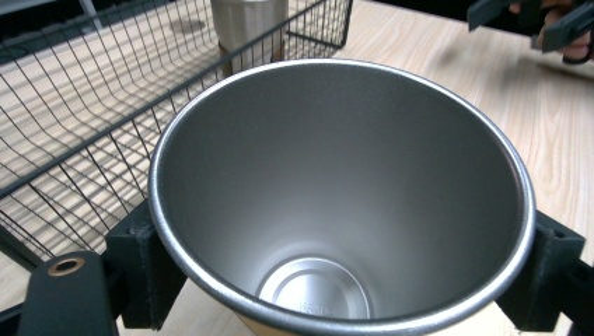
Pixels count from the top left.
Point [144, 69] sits 34 cm from the camera.
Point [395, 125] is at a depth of 9 cm.
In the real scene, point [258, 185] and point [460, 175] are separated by 6 cm, point to point.
